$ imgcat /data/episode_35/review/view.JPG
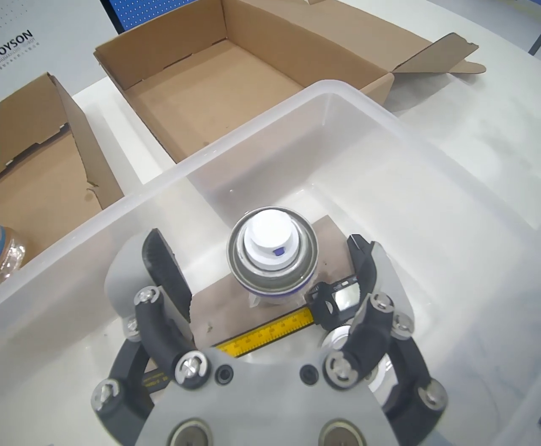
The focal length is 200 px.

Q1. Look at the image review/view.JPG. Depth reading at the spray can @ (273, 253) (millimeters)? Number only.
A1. 76

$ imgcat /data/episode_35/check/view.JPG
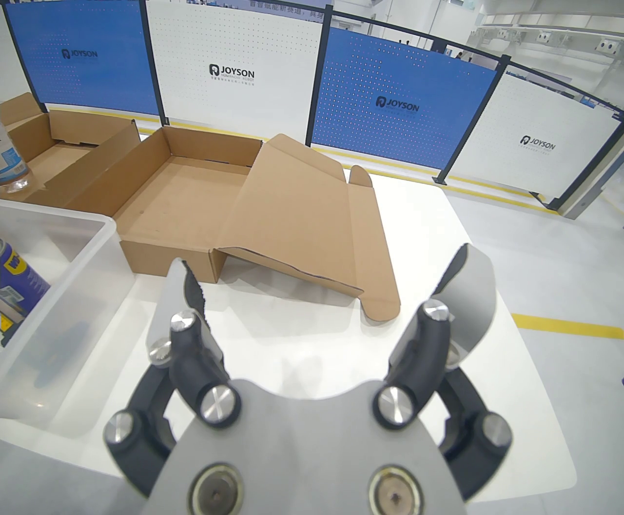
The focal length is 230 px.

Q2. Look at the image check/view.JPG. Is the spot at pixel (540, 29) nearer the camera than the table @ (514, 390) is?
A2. nope

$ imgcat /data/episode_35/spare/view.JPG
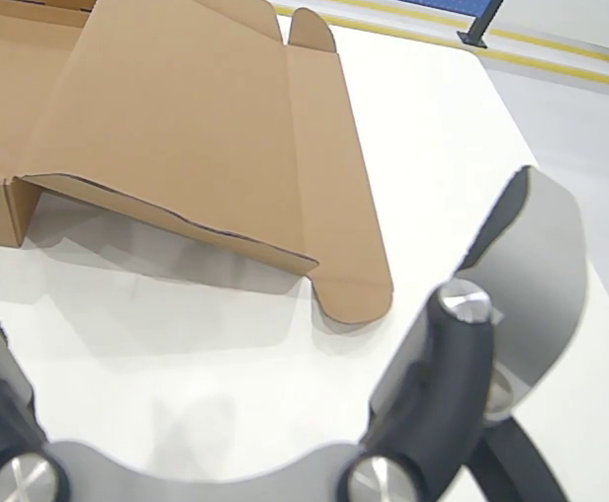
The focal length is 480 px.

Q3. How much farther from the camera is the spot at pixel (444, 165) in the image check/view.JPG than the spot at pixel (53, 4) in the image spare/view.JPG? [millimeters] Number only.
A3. 1950

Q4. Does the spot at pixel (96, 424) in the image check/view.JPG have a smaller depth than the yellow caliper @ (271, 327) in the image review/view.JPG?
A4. nope

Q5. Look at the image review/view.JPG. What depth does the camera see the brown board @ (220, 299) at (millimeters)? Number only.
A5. 179

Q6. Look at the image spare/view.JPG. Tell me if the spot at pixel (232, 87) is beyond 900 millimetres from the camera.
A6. nope

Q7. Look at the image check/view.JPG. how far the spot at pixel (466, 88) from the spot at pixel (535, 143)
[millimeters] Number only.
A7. 922

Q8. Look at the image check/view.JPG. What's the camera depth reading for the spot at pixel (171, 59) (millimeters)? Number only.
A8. 1919

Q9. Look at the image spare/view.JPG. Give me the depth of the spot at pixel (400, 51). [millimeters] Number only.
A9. 581

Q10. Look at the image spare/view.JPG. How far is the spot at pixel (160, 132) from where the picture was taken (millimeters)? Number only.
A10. 323

